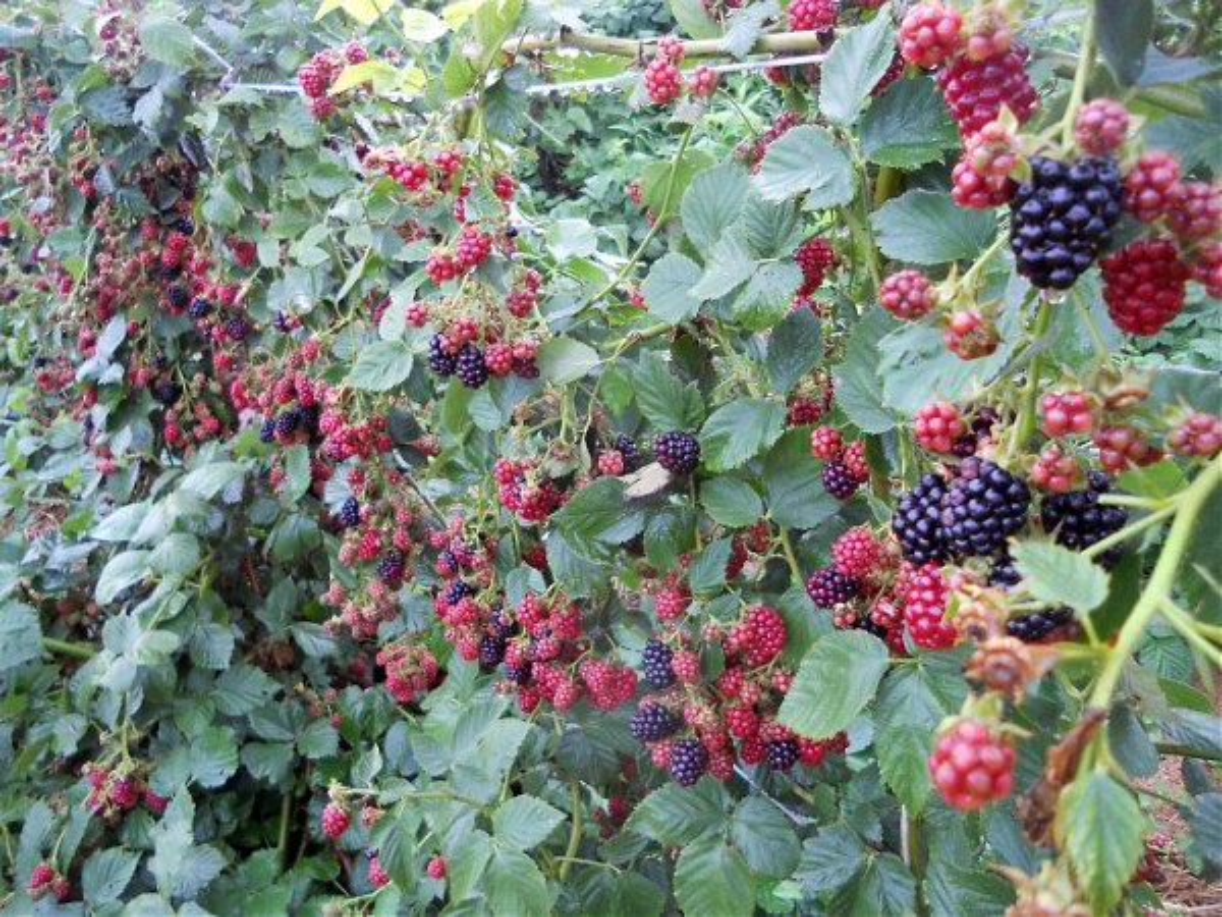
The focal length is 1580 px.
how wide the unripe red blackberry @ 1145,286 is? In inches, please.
0.7 in
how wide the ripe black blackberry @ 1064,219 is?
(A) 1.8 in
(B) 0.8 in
B
